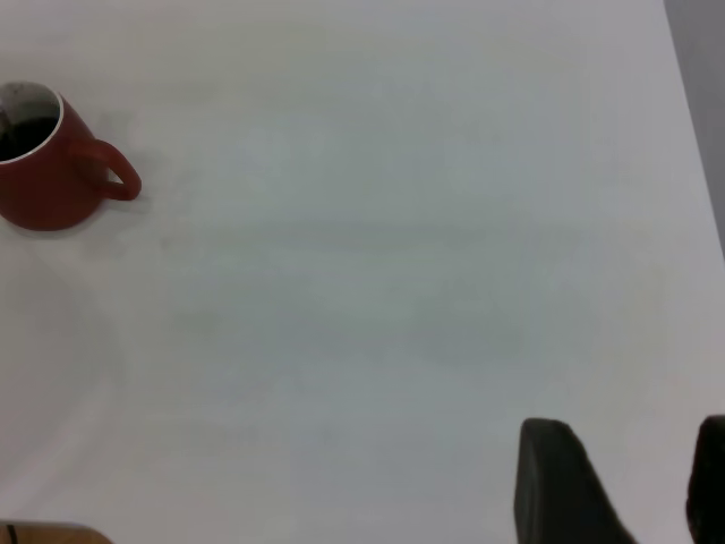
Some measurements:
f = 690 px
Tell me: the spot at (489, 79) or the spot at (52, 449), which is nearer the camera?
The spot at (52, 449)

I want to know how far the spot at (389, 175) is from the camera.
585 mm

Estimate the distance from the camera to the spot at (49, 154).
497 mm

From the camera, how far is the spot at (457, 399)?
492 mm

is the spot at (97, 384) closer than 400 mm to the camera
No

